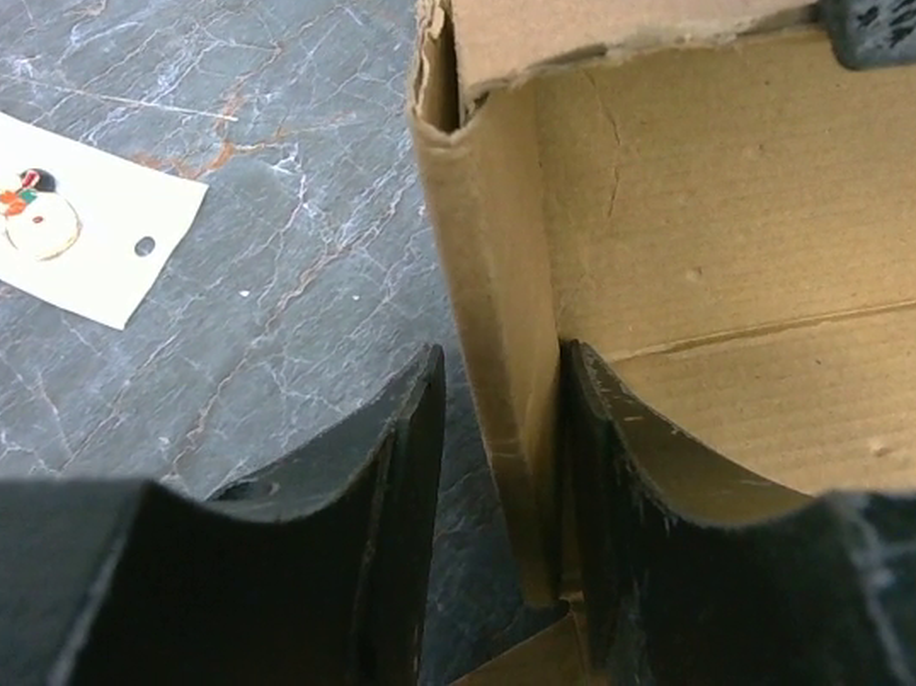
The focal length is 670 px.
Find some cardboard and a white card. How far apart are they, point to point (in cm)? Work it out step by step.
Cardboard: at (799, 244), depth ~ 13.6 cm
White card: at (125, 201), depth ~ 18.3 cm
Difference in the image plane ~ 16.7 cm
Depth difference = 18.3 - 13.6 = 4.7 cm
Distance = sqrt(difference in the image plane**2 + depth difference**2) = sqrt(16.7**2 + 4.7**2) = 17.3 cm
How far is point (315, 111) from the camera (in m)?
0.193
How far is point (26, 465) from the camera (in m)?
0.155
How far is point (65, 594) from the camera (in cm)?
3.0
